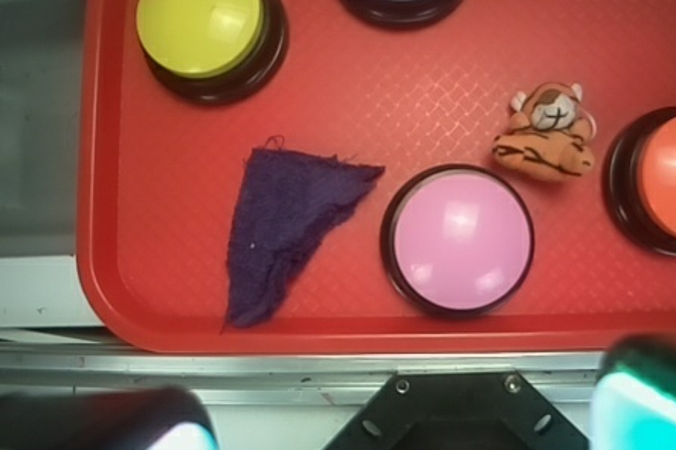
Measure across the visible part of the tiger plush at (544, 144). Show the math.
Physical span ≈ 5.2 cm
Opposite edges: (544, 84), (544, 180)
Span in the image = 180 − 84 = 96 px
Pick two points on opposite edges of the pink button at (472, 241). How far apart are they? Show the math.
Physical span ≈ 7.9 cm
Opposite edges: (382, 241), (533, 241)
Span in the image = 533 − 382 = 151 px
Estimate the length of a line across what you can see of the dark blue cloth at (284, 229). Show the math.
Physical span ≈ 5.2 cm
Opposite edges: (239, 194), (314, 253)
Span in the image = √((314 − 239)² + (253 − 194)²) = 95 px
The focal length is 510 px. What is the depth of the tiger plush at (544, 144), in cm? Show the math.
Distance from the camera = focal length × physical span ÷ span in the image = 510 × 5.2 ÷ 96 = 27.6 cm
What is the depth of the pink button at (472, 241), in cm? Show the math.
Distance from the camera = focal length × physical span ÷ span in the image = 510 × 7.9 ÷ 151 = 26.7 cm
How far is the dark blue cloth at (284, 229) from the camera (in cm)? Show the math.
Distance from the camera = focal length × physical span ÷ span in the image = 510 × 5.2 ÷ 95 = 27.9 cm
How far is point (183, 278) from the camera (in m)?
0.288
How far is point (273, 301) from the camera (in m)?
0.277
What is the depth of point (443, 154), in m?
0.293
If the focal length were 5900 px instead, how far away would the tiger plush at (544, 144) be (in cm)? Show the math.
Distance from the camera = focal length × physical span ÷ span in the image = 5900 × 5.2 ÷ 96 = 319.6 cm
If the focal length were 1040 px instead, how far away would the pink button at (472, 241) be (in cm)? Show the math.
Distance from the camera = focal length × physical span ÷ span in the image = 1040 × 7.9 ÷ 151 = 54.4 cm
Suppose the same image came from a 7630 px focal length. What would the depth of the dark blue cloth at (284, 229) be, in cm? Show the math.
Distance from the camera = focal length × physical span ÷ span in the image = 7630 × 5.2 ÷ 95 = 417.6 cm
